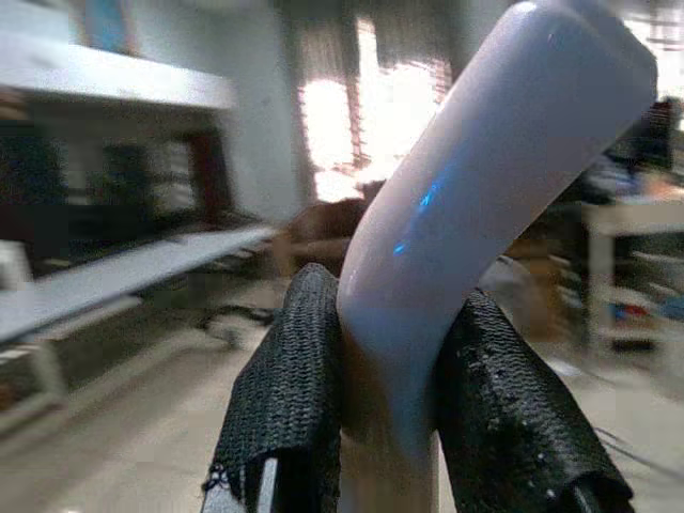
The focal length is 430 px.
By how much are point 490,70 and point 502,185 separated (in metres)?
0.017

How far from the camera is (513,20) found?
0.063m

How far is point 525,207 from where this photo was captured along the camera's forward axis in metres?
0.068

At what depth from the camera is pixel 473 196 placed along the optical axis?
0.216 feet

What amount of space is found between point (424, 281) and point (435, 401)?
0.024 metres

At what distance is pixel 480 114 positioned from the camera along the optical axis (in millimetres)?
65

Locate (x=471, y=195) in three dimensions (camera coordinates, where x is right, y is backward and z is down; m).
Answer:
(0.019, -0.066, -0.008)

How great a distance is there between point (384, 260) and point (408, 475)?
0.043m

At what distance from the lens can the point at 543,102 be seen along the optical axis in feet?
0.207

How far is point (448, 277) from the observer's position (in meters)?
0.068

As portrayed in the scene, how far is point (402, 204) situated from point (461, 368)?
2.7cm

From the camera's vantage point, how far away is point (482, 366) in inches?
2.50

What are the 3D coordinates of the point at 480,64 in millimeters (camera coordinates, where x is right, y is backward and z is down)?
(21, -65, -28)

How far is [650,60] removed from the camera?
0.214 ft

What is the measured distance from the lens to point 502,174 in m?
0.066

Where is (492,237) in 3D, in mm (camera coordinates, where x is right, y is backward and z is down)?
(23, -68, -2)
